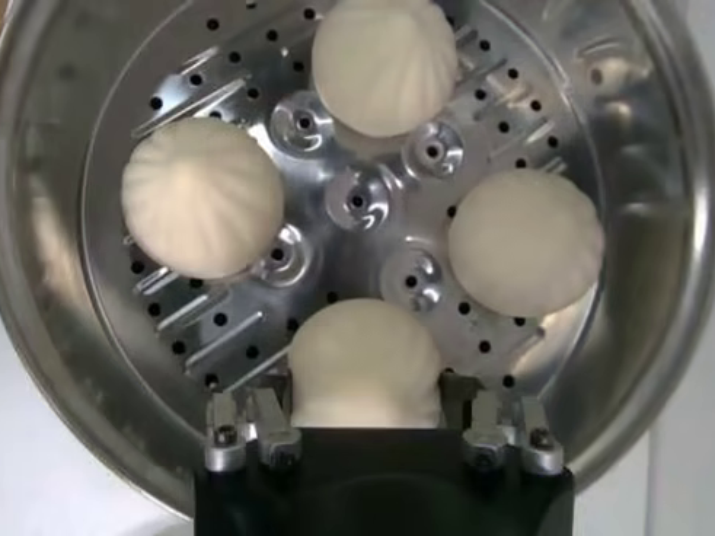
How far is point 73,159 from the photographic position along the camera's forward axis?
22.0 centimetres

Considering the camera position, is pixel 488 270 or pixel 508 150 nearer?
pixel 488 270

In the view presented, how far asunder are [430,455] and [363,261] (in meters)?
0.120

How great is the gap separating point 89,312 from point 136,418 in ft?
0.174

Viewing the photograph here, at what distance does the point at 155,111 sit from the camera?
24.8 cm

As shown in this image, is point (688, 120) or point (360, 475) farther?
point (688, 120)

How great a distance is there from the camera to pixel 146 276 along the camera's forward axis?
23.7 centimetres

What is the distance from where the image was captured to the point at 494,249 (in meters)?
0.230

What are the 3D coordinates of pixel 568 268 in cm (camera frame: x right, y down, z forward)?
(9.7, 0.0, 22.3)

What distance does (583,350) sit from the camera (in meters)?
0.246

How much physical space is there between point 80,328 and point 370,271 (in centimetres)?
13.7

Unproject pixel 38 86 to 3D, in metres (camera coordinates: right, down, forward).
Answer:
(-0.128, -0.073, 0.190)

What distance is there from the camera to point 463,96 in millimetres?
266

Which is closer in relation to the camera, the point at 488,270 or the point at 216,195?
the point at 216,195

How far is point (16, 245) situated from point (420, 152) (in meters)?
0.190

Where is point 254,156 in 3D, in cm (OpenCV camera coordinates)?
(-4.7, -5.1, 21.9)

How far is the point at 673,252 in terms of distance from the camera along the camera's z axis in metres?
0.213

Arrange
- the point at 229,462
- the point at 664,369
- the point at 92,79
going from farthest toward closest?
the point at 92,79
the point at 664,369
the point at 229,462

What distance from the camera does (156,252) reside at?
0.706 feet

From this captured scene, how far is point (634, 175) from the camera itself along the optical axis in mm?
236

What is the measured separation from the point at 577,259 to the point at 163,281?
198 mm

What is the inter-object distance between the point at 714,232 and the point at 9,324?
279 mm

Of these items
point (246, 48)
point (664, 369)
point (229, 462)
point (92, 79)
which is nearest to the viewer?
point (229, 462)
